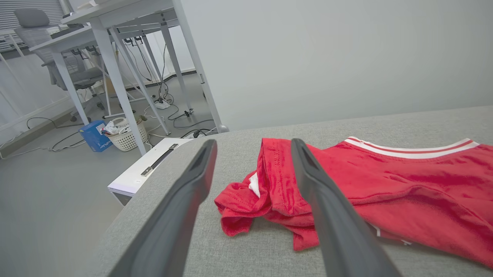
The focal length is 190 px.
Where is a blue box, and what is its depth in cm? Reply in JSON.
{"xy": [98, 141], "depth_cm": 130.4}
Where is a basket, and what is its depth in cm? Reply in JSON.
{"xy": [122, 139], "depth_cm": 121.2}
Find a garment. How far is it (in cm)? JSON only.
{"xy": [418, 191], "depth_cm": 17.0}
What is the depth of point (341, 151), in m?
0.269
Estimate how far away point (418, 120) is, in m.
0.333
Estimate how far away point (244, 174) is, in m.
0.307
